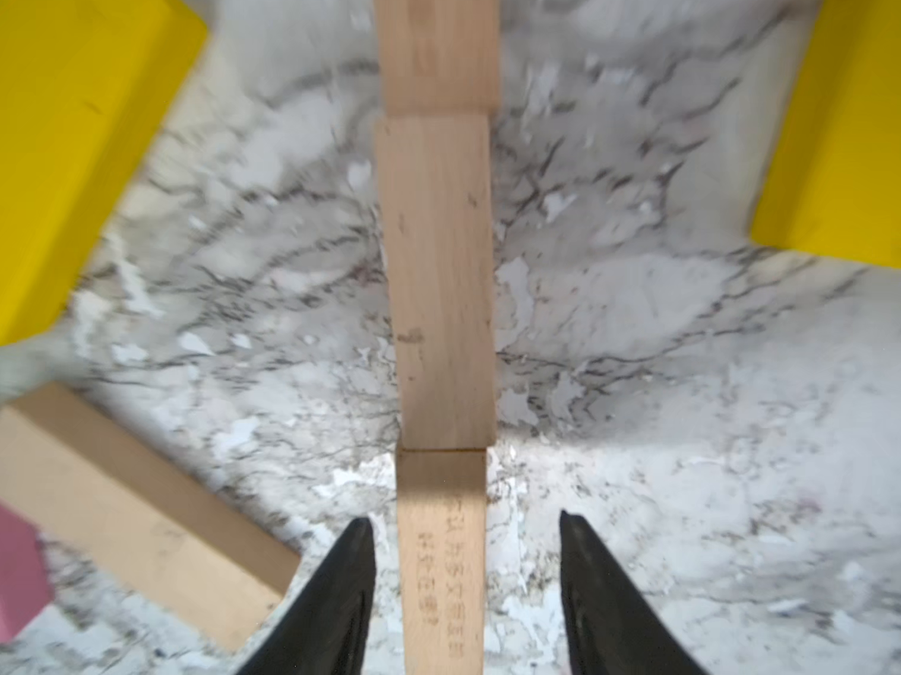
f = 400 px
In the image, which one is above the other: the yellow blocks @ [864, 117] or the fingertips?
The yellow blocks @ [864, 117]
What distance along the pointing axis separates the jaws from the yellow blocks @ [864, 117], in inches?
1.1 in
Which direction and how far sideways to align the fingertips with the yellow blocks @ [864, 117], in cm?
Right 8.3 cm
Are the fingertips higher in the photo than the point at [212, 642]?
Yes
